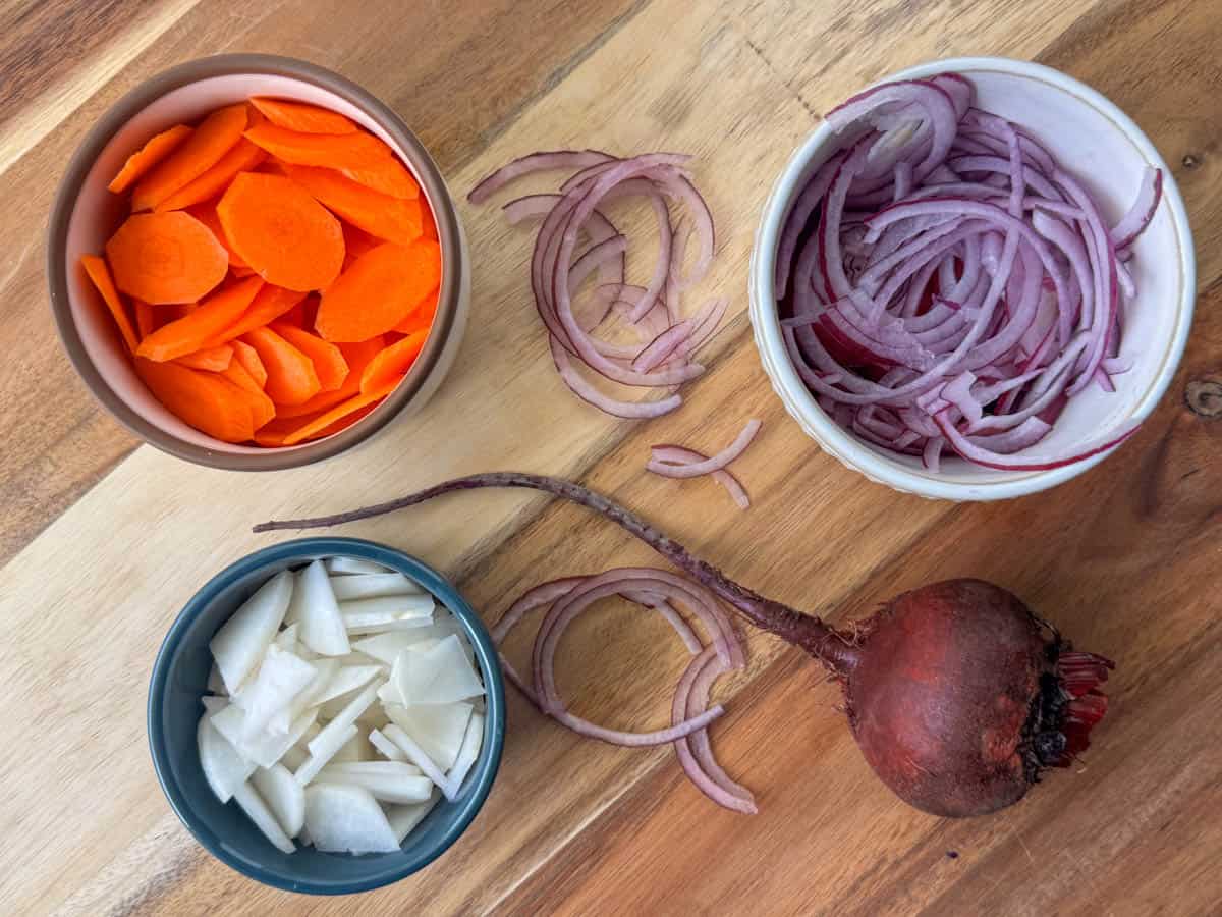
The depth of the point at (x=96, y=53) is 40.8 centimeters.
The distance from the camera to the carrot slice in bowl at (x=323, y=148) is 36.5 centimeters.
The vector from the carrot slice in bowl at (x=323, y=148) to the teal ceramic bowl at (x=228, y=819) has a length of 17.6 centimeters.
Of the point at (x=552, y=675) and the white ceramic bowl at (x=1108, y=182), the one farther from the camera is the point at (x=552, y=675).
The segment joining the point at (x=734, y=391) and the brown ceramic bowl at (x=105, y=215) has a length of 17.1 centimeters.
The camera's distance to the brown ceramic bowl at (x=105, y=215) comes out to 37.0 centimeters.
